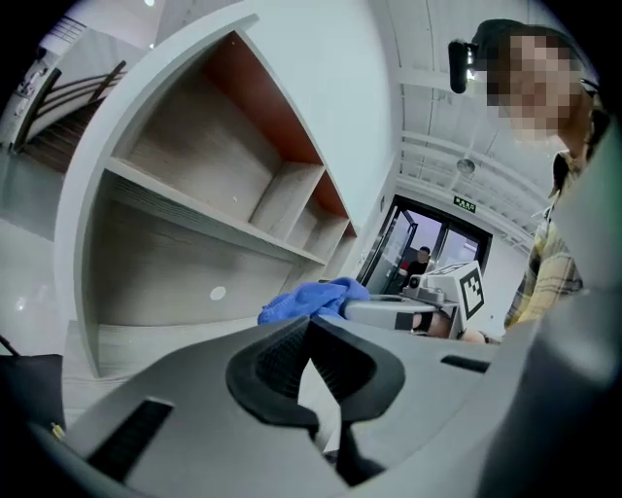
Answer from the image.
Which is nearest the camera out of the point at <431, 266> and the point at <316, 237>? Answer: The point at <316, 237> is closer.
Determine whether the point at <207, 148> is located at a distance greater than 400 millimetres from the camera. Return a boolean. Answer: False
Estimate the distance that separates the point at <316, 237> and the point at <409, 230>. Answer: About 2340 millimetres apart.
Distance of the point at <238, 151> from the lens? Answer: 269 millimetres from the camera.
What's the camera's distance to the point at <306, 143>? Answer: About 267 millimetres from the camera.
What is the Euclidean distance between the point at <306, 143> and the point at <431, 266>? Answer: They're about 2652 millimetres apart.
